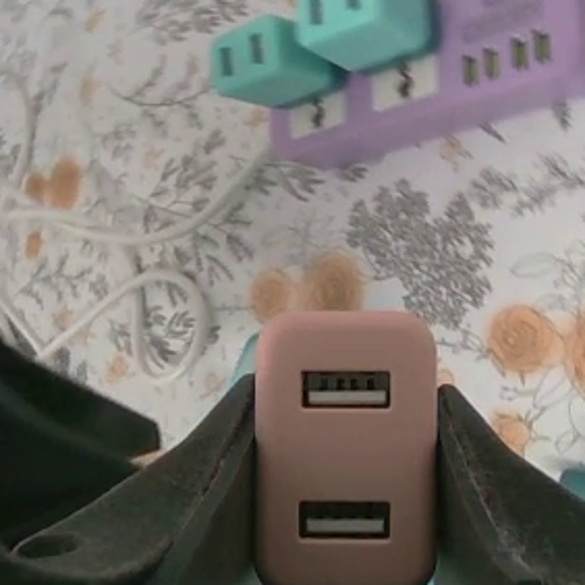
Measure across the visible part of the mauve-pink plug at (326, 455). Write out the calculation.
True size ~ 2.4 cm
Edges: (258, 455), (434, 455)
Apparent size = 434 - 258 = 176 px
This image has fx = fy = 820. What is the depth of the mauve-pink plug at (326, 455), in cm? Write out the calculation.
Distance from the camera = focal length * true size / apparent size = 820 * 2.4 / 176 = 11.2 cm
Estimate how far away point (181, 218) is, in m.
0.480
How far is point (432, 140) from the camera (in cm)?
36.8
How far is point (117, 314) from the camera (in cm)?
51.6
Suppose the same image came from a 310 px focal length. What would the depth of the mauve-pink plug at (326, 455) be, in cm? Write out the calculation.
Distance from the camera = focal length * true size / apparent size = 310 * 2.4 / 176 = 4.2 cm
